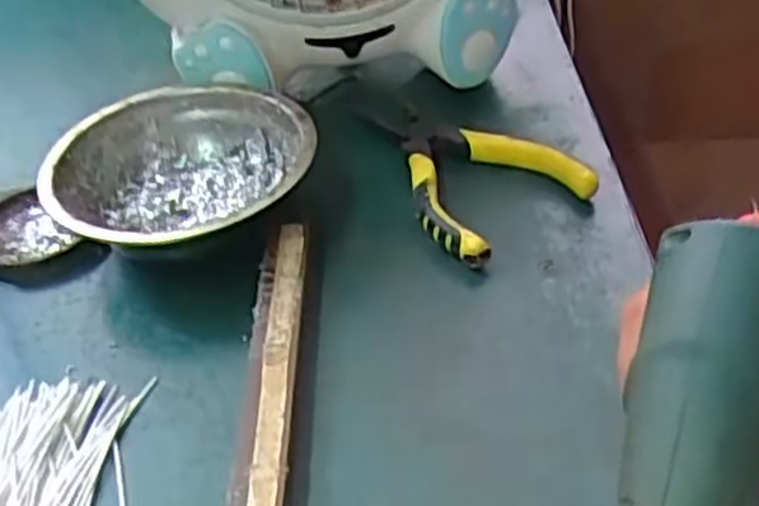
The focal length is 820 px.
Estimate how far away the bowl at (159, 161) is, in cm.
41.4
